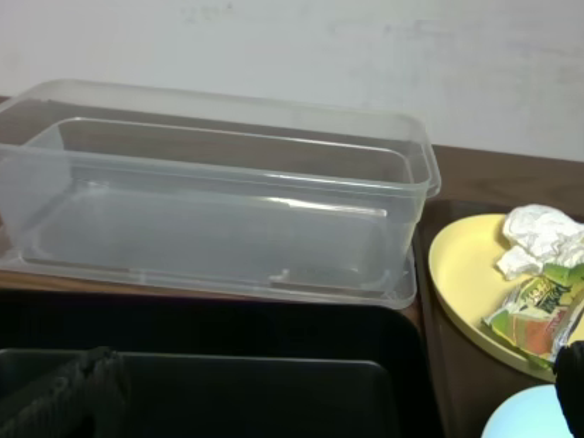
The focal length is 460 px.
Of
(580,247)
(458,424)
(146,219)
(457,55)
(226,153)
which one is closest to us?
(458,424)

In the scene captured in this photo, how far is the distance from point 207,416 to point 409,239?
168mm

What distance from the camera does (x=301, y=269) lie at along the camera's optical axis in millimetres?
341

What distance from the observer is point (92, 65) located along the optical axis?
0.613 meters

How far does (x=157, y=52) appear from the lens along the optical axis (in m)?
0.594

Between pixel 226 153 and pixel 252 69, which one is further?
pixel 252 69

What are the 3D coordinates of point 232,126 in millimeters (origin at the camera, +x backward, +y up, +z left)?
(-424, 85, 53)

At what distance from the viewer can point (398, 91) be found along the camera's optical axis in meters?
0.579

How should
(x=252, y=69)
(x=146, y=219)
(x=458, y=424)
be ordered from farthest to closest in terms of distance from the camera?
(x=252, y=69), (x=146, y=219), (x=458, y=424)

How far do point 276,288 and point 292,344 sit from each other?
0.062 metres

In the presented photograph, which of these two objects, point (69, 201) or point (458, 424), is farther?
point (69, 201)

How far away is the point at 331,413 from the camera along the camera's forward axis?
0.873 feet

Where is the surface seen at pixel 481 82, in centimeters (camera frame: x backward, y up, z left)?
(-55.7, 17.3, -24.0)

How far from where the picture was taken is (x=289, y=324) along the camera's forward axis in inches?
11.33

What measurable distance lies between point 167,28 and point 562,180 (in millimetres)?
521

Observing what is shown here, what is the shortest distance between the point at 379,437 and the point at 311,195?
14.7 cm

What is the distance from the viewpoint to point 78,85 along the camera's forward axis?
42.6 centimetres

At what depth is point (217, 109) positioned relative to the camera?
0.420 metres

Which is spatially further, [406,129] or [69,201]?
[406,129]

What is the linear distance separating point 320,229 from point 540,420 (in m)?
0.171

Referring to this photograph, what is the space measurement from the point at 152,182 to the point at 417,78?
39.1 centimetres

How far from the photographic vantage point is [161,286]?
349 millimetres

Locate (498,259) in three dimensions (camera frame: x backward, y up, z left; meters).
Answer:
(-0.388, -0.036, -0.181)
